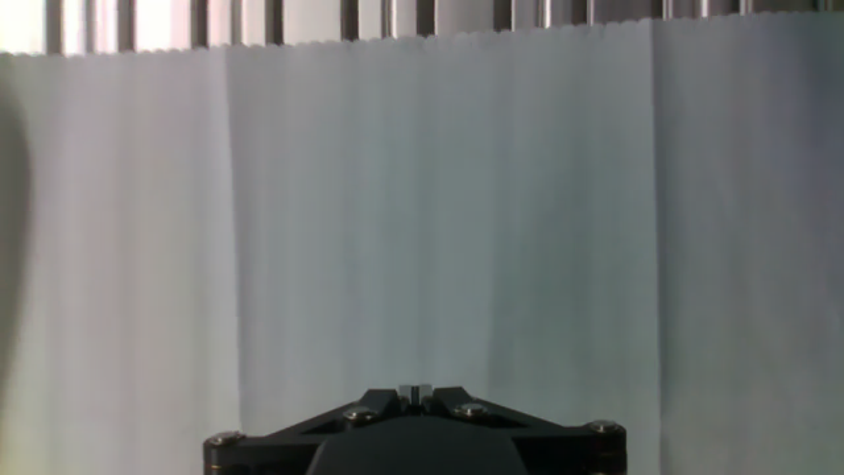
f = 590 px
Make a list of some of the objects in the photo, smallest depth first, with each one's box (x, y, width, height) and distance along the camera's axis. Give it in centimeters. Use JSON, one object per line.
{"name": "white paper sheet", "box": [654, 15, 190, 460], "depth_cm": 30.3}
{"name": "white paper sheet", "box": [229, 22, 430, 452], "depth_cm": 30.9}
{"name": "white paper sheet", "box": [0, 50, 240, 425], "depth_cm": 31.6}

